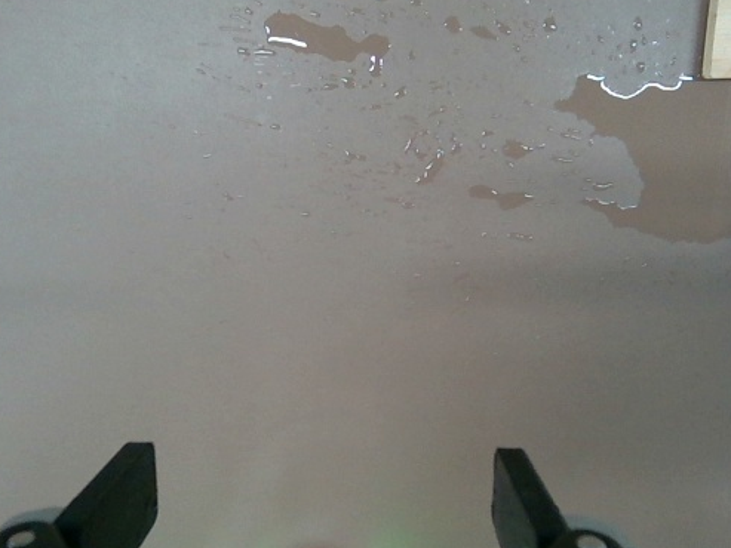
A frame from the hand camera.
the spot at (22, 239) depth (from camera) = 60 cm
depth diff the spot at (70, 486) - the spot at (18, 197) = 10 cm
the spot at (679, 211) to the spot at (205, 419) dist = 55 cm
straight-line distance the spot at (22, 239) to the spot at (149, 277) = 14 cm
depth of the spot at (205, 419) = 65 cm
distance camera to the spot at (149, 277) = 61 cm
